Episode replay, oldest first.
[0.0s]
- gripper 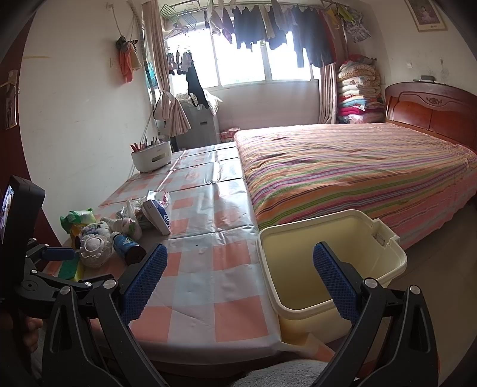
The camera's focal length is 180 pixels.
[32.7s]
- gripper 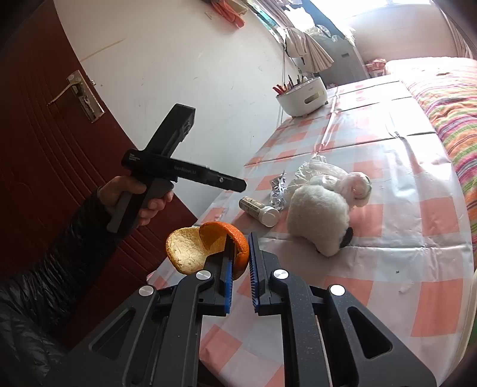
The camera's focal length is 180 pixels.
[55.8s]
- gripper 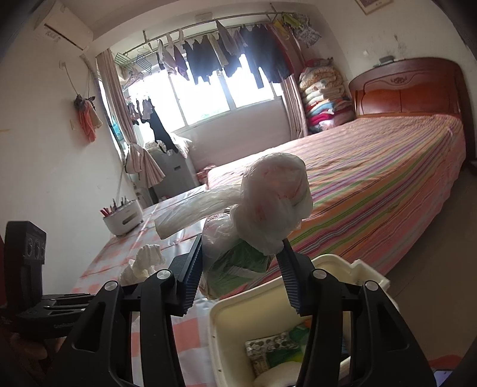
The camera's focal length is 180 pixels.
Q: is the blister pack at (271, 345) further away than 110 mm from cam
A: Yes
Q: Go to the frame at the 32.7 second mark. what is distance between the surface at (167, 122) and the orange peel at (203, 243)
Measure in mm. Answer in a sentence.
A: Measured in 3D, the distance from the surface at (167, 122) to the orange peel at (203, 243) is 170 mm.
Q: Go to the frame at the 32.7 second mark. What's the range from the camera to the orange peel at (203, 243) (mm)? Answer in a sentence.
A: The camera is separated from the orange peel at (203, 243) by 137 mm.
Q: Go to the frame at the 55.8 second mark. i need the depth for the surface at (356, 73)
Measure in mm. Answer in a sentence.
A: The camera's distance to the surface at (356, 73) comes out to 1640 mm.
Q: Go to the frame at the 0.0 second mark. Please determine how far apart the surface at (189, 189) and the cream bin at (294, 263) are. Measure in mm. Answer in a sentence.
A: The surface at (189, 189) and the cream bin at (294, 263) sit about 382 mm from each other.
